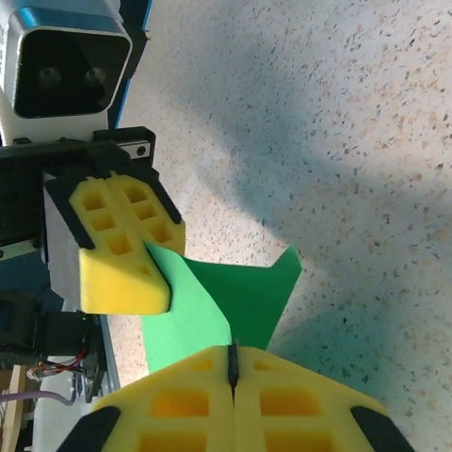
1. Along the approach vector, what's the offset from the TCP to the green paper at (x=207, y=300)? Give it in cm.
Roughly 4 cm.
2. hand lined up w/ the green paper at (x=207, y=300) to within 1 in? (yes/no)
Yes.
